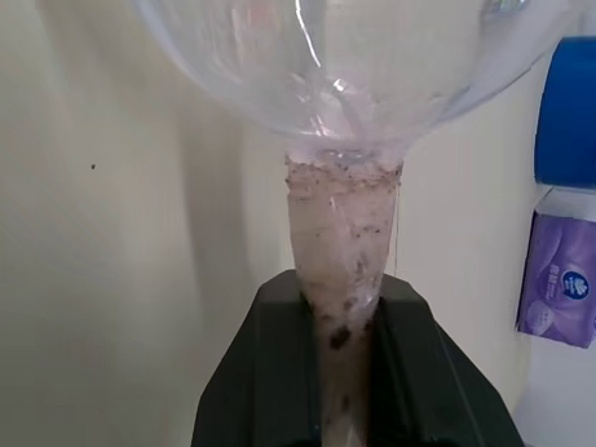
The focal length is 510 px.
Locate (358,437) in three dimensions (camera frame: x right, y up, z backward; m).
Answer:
(0.009, -0.033, -0.078)

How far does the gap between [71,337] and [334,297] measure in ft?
0.148

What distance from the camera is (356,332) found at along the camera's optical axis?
75 millimetres

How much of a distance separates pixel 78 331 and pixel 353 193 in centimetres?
5.2

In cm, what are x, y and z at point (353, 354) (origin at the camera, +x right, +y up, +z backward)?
(0.8, -2.0, -7.6)

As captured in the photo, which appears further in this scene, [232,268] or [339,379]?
[232,268]

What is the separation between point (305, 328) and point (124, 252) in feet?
0.123

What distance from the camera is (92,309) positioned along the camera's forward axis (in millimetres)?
85

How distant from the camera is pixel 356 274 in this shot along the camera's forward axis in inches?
2.82

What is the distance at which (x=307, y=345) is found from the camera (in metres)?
0.069

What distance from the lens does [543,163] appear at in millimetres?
431

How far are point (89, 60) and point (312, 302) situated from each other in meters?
0.051

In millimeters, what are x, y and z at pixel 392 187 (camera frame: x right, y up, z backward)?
(13, 5, -72)

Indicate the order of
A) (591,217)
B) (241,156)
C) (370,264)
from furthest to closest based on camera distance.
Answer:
1. (591,217)
2. (241,156)
3. (370,264)

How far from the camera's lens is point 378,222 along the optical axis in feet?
0.234

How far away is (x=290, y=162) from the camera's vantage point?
0.232 ft

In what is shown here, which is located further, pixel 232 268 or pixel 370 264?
pixel 232 268

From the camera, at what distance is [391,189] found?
2.84 inches

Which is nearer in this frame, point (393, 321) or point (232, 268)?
point (393, 321)

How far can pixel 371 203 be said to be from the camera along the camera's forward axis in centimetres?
7.1

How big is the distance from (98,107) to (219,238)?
0.126 ft

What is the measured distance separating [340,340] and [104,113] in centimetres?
5.2

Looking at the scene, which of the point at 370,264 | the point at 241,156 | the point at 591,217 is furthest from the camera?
the point at 591,217
